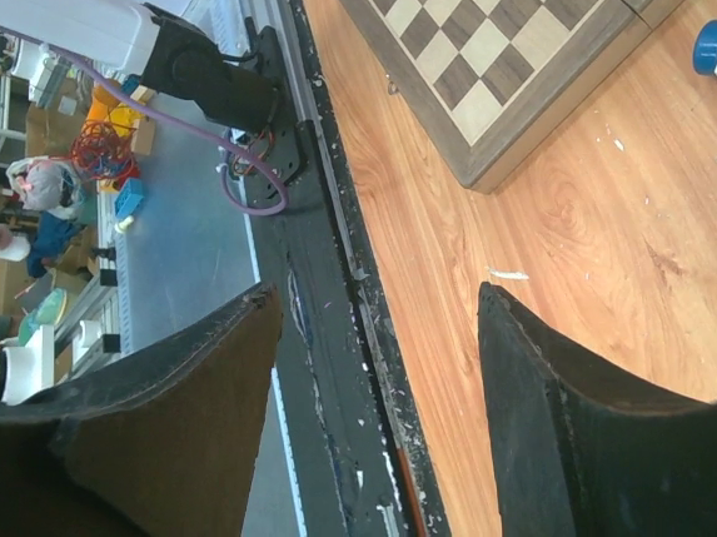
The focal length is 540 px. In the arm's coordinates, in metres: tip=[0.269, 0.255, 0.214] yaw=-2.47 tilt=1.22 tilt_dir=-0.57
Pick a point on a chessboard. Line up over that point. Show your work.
Chessboard: pixel (499, 24)
Spot straight below the gripper: (632, 323)
Error right in the image ≈ -0.057 m
Error up in the image ≈ 0.196 m
Image right, in the arm's axes = (cos(yaw), sin(yaw)) = (cos(-2.47), sin(-2.47)) = (-0.783, -0.622)
Image up, in the arm's axes = (-sin(yaw), cos(yaw)) = (0.622, -0.783)
Move = error right × image right + error up × image up = -0.057 × (-0.783, -0.622) + 0.196 × (0.622, -0.783) = (0.167, -0.118) m
Target = tip + move = (0.269, 0.255) + (0.167, -0.118) = (0.436, 0.137) m
Distance to move = √(0.167² + (-0.118)²) = 0.204 m
Already lined up (within 0.02 m)? 0.204 ≥ 0.02, so no
